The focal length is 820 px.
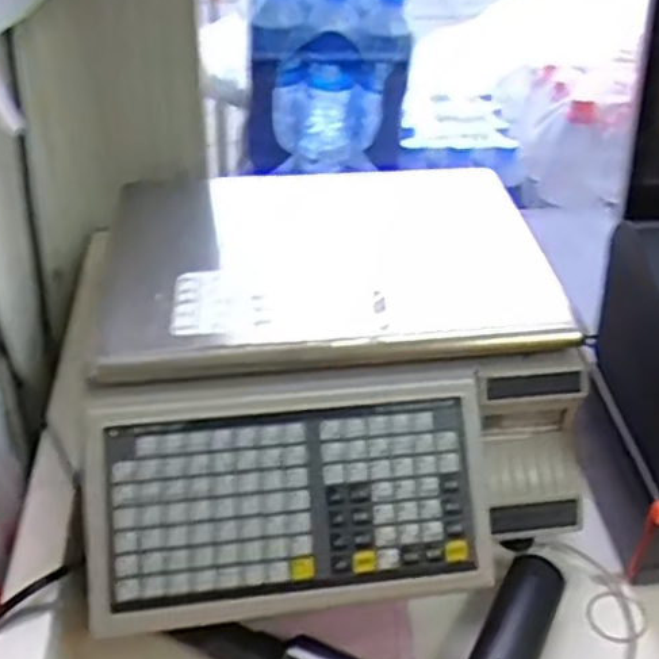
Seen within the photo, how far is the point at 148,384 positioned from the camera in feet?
1.87

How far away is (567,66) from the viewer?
1104 mm

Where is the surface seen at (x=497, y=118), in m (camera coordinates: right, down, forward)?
(0.222, -0.279, 1.057)

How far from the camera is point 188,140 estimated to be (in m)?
0.75

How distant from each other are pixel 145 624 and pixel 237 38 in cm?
72.8

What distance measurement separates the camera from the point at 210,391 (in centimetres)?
57.4

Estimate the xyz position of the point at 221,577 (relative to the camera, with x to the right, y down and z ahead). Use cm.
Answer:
(-7.0, 16.1, 55.1)

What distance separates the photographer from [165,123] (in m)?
0.75

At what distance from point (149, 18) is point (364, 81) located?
0.28 metres

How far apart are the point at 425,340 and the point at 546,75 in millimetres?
731

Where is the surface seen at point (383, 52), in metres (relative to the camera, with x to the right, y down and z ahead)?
(0.061, -0.311, 0.903)

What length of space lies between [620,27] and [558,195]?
270mm

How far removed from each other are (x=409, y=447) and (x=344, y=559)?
0.281ft

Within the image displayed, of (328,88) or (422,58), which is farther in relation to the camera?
(422,58)

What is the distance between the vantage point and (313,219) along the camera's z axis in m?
0.82

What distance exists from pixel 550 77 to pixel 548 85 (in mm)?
30

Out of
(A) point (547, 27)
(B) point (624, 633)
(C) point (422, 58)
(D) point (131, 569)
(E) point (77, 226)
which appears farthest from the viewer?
(C) point (422, 58)

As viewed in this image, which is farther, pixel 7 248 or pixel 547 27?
pixel 547 27

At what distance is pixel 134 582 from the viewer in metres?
0.55

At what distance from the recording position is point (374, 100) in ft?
2.98

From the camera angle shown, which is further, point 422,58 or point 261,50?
point 422,58

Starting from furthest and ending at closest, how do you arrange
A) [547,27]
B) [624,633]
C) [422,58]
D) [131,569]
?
[422,58]
[547,27]
[624,633]
[131,569]

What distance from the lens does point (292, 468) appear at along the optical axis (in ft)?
1.83
